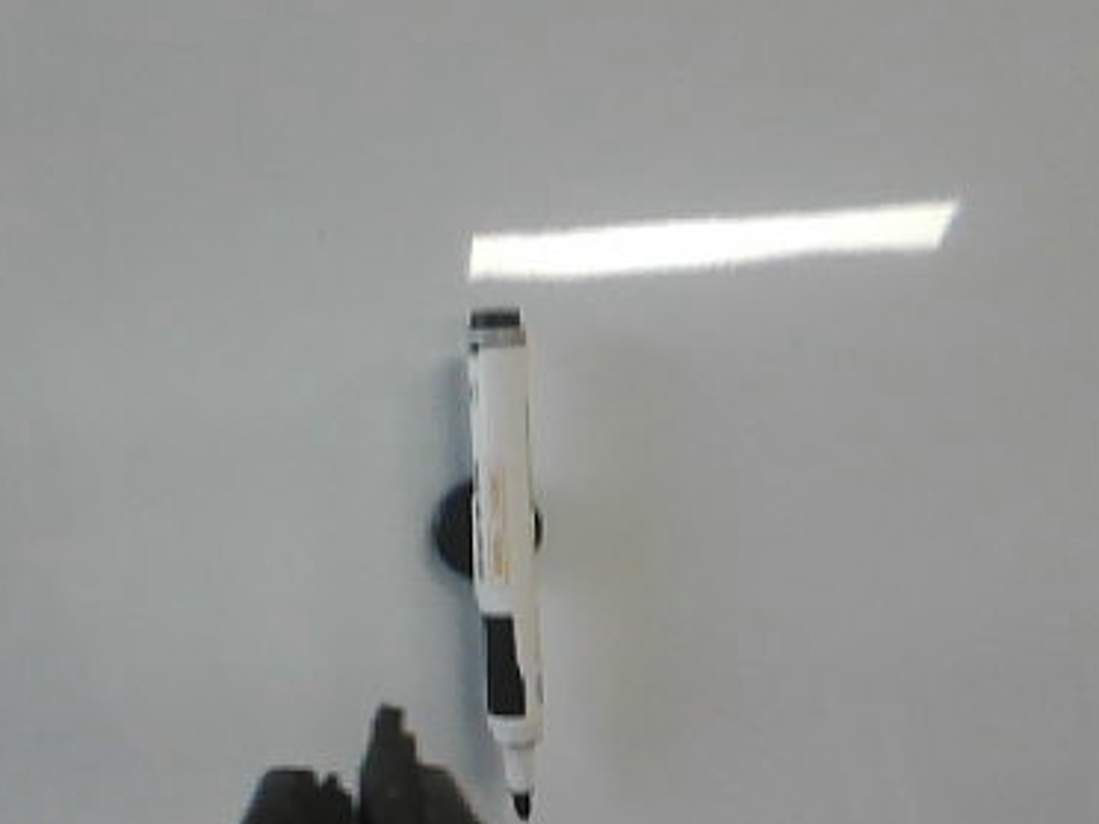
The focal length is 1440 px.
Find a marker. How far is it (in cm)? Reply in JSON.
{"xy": [494, 355], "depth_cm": 37.8}
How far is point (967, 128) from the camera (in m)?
0.382
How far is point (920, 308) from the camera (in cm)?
38.7
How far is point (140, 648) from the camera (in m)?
0.401
